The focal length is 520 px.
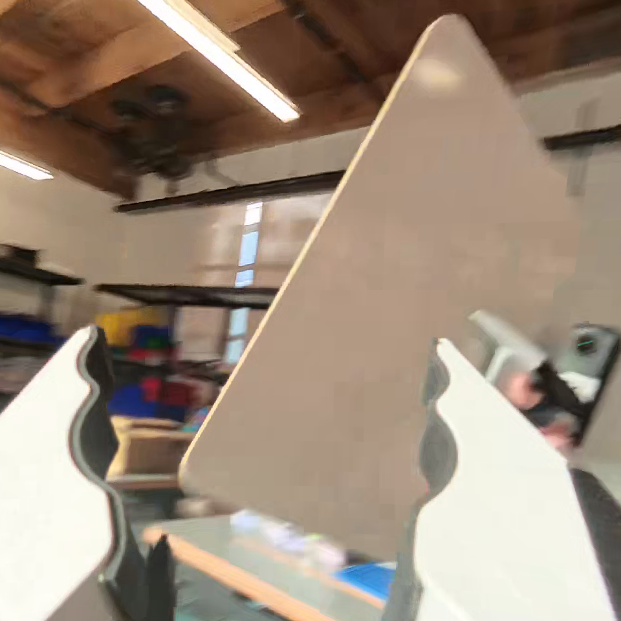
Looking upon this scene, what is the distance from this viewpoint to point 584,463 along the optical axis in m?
2.810

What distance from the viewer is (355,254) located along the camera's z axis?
0.334m

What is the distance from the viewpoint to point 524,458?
9.1 centimetres

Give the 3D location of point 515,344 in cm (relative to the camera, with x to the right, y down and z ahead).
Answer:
(14.9, 2.9, 39.7)

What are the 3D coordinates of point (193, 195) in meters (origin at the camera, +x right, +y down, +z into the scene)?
(-1.086, -1.007, 4.914)

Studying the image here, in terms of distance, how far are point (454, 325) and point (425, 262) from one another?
2.25 inches

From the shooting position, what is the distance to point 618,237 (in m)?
3.079

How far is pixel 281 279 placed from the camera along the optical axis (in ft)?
14.585

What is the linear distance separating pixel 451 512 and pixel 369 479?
0.325 meters

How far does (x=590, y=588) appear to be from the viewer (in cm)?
6.8

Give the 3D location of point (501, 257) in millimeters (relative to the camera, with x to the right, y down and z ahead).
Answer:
(136, -33, 399)

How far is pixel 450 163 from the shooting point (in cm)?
35.2

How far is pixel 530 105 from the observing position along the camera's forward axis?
11.625 feet

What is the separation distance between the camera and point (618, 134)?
300.3 cm
